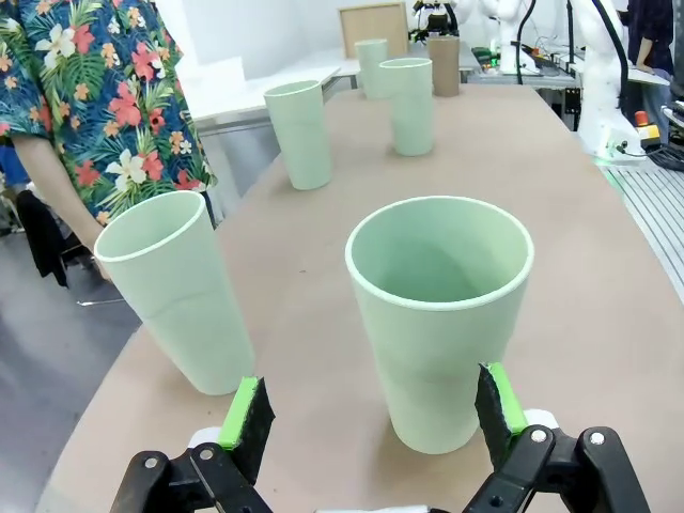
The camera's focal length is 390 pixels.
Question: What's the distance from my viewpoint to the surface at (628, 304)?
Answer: 0.318 m

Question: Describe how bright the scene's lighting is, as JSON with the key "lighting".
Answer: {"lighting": "bright"}

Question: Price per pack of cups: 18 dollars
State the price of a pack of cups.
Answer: A pack of cups costs 18 dollars.

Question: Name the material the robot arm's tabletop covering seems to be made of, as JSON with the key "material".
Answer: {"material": "brown paper"}

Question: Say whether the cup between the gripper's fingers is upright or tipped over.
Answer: Upright

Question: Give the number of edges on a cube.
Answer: 12 edges

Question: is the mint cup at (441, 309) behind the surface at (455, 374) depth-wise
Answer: Nope

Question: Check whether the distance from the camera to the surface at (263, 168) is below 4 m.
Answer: Yep

